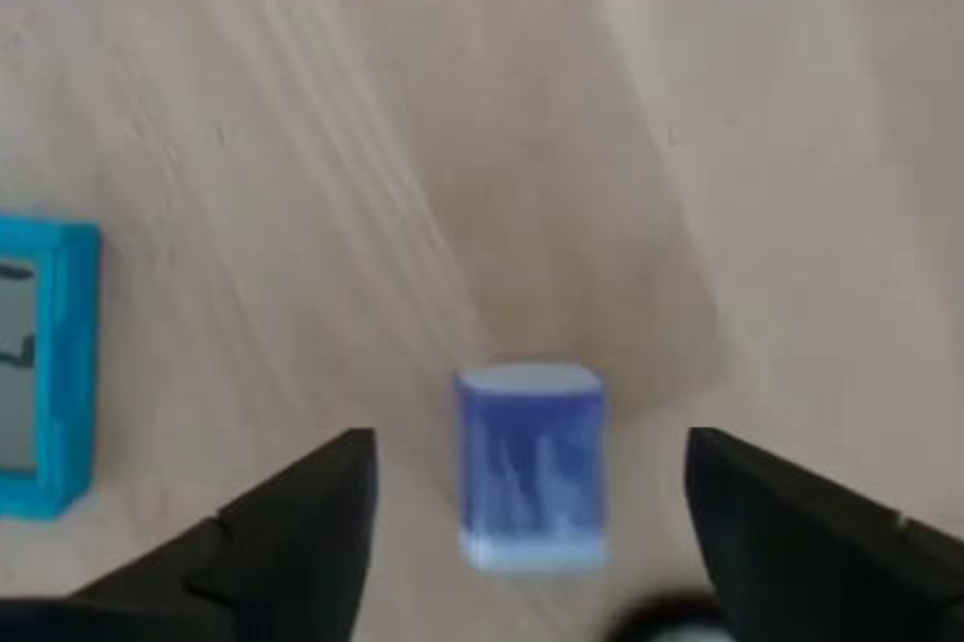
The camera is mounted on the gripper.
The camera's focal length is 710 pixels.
How far are the gripper fingertips from the blue case at <533, 404> in centimetres?
2.2 centimetres

